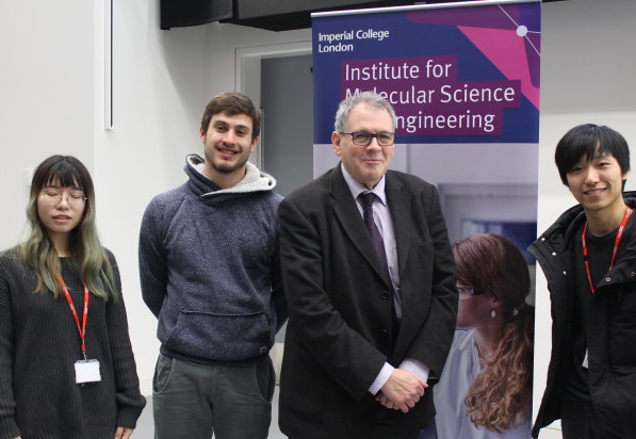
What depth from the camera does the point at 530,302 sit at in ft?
7.54

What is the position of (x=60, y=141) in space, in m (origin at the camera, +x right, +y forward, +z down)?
(-1.56, 4.33, -0.47)

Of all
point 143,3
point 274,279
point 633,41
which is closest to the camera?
point 274,279

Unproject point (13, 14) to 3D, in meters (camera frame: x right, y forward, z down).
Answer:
(-1.92, 4.50, -1.30)

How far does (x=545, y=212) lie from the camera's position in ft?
11.9

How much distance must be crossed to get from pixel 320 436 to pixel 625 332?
811mm

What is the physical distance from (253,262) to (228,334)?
214mm

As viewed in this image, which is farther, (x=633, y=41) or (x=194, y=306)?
(x=633, y=41)

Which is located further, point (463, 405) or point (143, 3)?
point (143, 3)

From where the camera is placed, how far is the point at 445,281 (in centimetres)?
194

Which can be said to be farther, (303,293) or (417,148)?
(417,148)

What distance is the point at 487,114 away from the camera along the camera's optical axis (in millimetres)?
2257

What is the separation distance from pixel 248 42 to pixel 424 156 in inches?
105

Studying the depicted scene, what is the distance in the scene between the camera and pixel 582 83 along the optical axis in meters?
3.51

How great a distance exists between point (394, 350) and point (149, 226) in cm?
82

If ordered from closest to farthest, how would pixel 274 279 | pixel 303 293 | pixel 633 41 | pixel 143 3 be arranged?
pixel 303 293 < pixel 274 279 < pixel 633 41 < pixel 143 3

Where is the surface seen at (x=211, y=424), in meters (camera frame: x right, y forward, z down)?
(-0.32, 2.13, 0.61)

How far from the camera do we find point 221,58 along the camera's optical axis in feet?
15.9

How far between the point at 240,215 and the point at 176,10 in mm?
2733

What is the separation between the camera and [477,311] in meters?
2.31

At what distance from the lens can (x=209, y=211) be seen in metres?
2.09

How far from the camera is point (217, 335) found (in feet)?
6.67

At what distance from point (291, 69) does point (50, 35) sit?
155 cm
